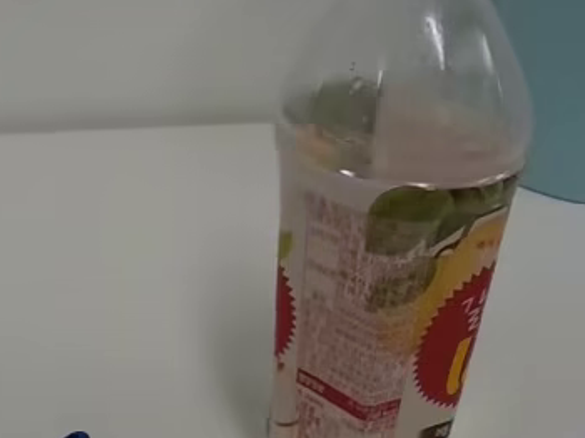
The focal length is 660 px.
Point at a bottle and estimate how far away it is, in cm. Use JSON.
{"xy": [403, 144], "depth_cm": 15.2}
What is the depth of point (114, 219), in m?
0.394
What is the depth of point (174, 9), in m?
0.462
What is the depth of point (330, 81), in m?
0.155
